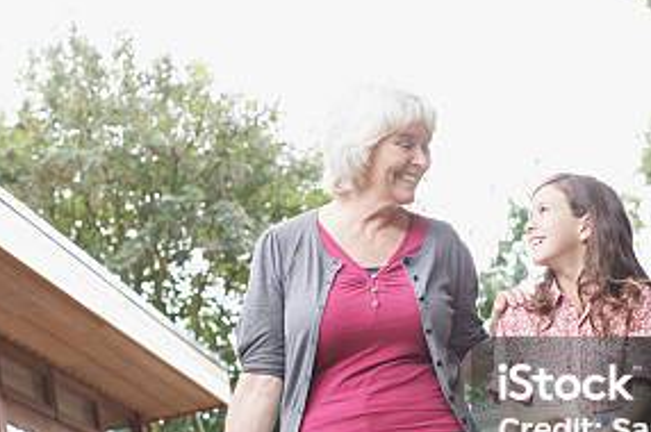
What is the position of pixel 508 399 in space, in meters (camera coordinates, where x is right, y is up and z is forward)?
(0.37, -0.37, 3.59)

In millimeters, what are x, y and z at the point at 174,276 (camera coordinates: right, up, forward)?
(-1691, -675, 20121)

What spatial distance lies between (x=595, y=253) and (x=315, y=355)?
0.64 metres

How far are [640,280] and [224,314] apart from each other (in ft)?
55.5

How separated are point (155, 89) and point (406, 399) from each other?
1715 cm

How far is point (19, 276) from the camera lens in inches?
303

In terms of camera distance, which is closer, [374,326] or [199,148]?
[374,326]

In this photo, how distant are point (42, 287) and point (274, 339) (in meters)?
4.55

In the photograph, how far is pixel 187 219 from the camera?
19.6 m

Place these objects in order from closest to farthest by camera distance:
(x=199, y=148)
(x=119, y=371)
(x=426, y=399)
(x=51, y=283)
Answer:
(x=426, y=399)
(x=51, y=283)
(x=119, y=371)
(x=199, y=148)

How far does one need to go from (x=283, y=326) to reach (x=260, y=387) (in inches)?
5.1

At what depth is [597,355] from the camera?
11.7 feet

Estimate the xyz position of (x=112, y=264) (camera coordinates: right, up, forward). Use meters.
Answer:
(-2.31, -0.53, 19.54)

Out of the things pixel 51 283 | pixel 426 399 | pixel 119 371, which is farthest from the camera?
pixel 119 371

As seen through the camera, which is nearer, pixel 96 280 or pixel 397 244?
pixel 397 244

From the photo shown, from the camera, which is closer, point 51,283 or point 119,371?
point 51,283

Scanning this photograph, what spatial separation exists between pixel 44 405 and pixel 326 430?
6.29m

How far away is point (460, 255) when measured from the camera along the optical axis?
3549 mm

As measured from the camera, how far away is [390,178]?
11.4ft

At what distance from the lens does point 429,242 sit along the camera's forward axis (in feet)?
11.6

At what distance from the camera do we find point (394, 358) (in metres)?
3.36

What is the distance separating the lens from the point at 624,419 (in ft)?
11.4

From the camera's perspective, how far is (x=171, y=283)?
65.9ft
